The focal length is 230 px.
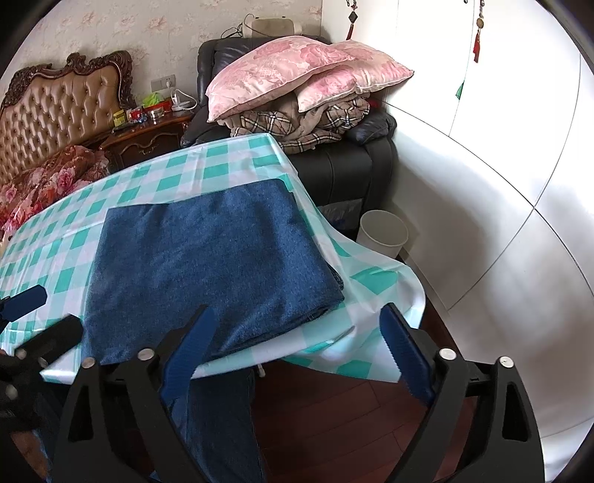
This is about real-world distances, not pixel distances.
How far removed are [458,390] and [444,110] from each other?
2.904ft

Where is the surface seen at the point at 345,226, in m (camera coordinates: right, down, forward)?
(0.216, -0.096, 1.055)

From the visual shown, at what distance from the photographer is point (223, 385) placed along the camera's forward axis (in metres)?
0.27

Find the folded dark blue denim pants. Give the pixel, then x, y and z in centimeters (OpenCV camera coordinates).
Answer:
(208, 267), at (-10.9, 2.5, 26.2)

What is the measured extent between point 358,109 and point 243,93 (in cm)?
44.4

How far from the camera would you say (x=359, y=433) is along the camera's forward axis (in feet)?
2.04

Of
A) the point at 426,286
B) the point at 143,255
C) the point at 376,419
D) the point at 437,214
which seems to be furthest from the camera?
the point at 426,286

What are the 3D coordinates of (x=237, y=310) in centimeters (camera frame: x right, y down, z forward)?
(-6.4, 6.7, 22.8)

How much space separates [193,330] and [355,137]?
95.0cm

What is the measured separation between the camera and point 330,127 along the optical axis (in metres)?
0.82

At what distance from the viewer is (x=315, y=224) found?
0.33 metres

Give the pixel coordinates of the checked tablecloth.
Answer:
(55,245)

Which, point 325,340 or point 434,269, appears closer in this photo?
point 325,340

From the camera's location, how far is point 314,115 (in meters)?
0.76

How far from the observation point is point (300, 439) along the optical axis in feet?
1.99

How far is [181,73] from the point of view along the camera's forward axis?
1.03m

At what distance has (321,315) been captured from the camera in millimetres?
243

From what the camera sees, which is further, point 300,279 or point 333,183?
point 333,183

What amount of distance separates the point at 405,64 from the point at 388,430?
1446mm
